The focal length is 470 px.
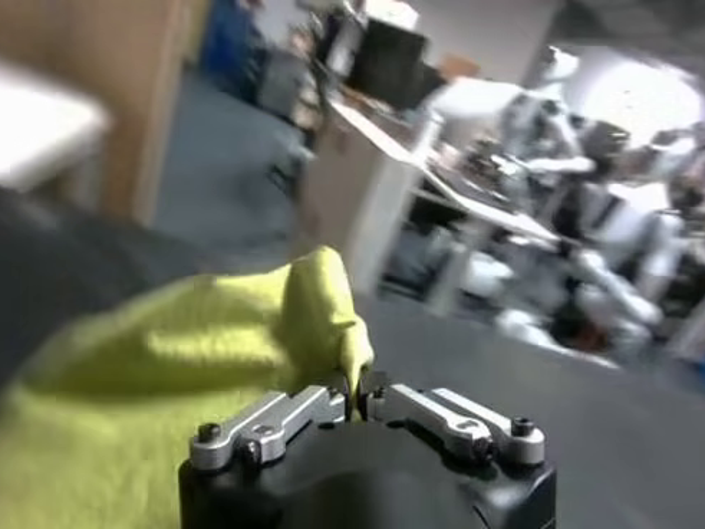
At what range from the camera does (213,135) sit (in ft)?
13.577

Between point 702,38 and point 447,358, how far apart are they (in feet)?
25.627

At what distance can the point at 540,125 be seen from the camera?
2862 mm

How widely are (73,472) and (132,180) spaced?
34.76 inches

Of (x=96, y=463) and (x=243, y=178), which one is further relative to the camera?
(x=243, y=178)

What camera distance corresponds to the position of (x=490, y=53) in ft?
25.229

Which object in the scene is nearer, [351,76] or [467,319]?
[351,76]

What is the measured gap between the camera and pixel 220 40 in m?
6.903

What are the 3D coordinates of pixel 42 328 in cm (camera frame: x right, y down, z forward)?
(-25.4, 5.2, 37.2)

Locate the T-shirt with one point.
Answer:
(161, 374)

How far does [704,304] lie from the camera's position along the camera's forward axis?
4007 millimetres

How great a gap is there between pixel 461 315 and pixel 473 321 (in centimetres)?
7.3

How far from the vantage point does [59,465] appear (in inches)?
10.84

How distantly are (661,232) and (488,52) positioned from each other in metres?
6.782

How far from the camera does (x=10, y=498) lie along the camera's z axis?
25.1 centimetres

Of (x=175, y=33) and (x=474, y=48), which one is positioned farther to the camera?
(x=474, y=48)

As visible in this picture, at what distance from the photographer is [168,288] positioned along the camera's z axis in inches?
19.14

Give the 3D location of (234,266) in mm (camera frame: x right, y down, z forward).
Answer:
(-146, 3, 578)
